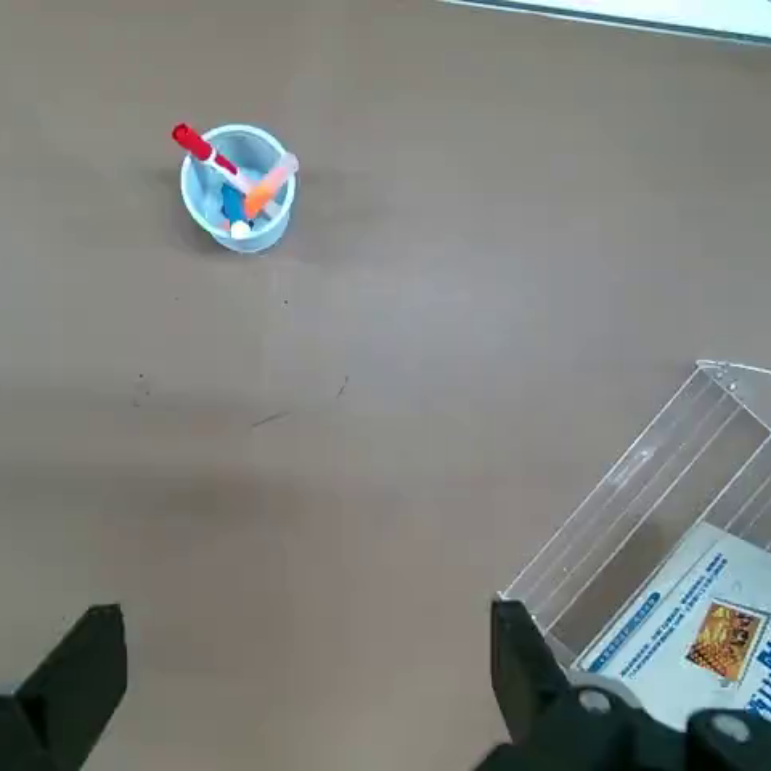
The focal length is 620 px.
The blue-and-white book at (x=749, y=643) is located 44.8 cm from the end effector's fingertips.
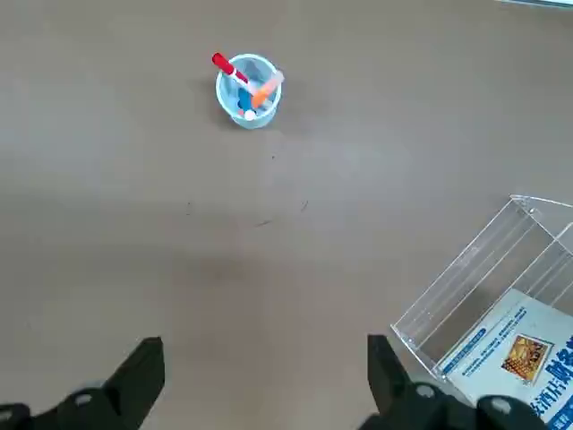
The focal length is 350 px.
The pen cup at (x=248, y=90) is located 42.4 cm from the end effector's fingertips.
